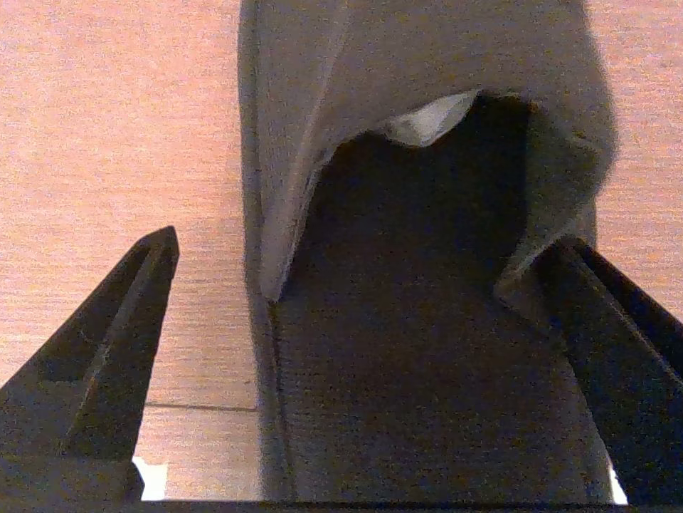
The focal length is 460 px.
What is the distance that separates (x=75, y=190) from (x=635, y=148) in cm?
20.1

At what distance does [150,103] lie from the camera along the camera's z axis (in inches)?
6.72

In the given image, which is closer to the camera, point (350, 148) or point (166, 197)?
point (350, 148)

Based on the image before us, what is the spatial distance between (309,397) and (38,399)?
60 millimetres

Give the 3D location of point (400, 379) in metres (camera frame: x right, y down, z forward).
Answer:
(0.013, 0.028, 0.105)

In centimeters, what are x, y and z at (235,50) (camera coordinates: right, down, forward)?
(-4.1, -8.0, 17.6)

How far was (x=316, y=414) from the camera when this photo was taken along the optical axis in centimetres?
10.2

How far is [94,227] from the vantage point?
15.8cm

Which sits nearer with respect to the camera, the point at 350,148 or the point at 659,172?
the point at 350,148

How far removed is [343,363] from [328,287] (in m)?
0.02

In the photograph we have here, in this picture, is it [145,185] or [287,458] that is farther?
[145,185]

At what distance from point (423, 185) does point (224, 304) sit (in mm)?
75

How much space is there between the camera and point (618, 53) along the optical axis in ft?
0.57

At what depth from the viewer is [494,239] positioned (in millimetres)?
120

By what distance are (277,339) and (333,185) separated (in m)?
0.04

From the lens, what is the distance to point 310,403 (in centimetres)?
10.3

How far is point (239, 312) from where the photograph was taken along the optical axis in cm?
14.6

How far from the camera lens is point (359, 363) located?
0.11m

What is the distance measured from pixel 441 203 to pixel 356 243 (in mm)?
26

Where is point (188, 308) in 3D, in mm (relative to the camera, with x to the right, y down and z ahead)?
(-51, 17, 151)

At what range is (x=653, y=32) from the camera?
0.582ft
